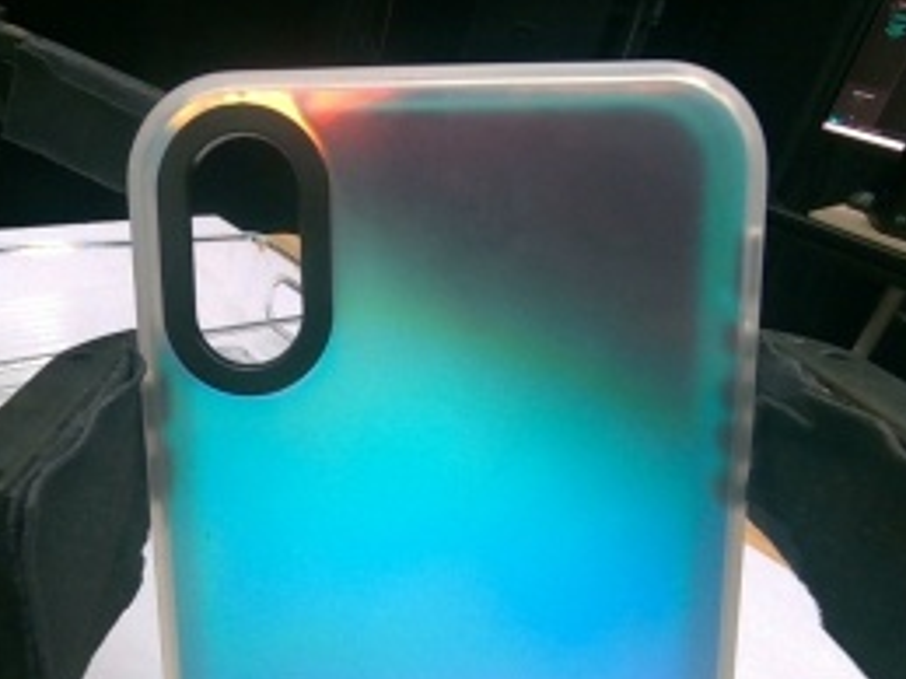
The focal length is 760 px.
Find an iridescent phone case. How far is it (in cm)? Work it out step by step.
Pixel: (446, 512)
Edges: (148, 404), (746, 404)
Size in the image = 746 - 148 = 598 px
Real size ≈ 6.3 cm
Depth = focal length * real size / size in the image = 760 * 6.3 / 598 = 8.0 cm
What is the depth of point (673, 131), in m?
0.075
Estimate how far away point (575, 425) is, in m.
0.080
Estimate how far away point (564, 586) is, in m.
0.083
